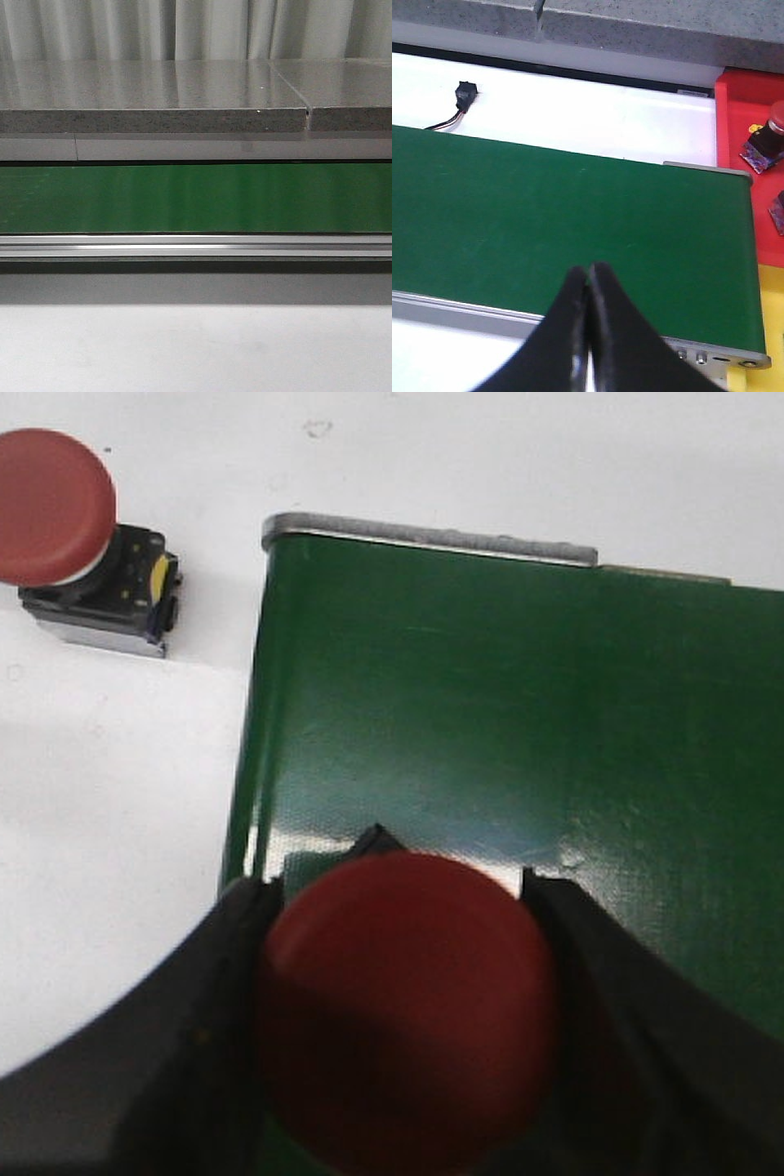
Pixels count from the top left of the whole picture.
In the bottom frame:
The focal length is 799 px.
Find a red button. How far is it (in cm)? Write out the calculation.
Position in the image: (410, 1005)
Edge pixels: (257, 1013), (554, 1013)
Size in pixels = 554 − 257 = 297 px
Physical size ≈ 3.7 cm
Depth = focal length × physical size / size in pixels = 799 × 3.7 / 297 = 10.0 cm
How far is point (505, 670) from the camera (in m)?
0.188
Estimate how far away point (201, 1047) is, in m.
0.080
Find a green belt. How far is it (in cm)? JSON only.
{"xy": [608, 753], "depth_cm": 18.6}
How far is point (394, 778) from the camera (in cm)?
18.4
